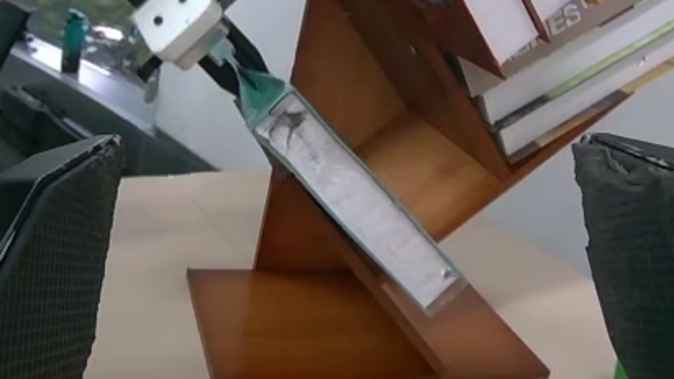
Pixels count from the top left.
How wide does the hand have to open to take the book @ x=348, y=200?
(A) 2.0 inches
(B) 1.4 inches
(B) 1.4 inches

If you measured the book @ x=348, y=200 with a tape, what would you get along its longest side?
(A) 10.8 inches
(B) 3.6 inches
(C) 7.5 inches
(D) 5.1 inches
(C) 7.5 inches

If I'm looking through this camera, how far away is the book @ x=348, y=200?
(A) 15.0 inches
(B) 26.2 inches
(A) 15.0 inches

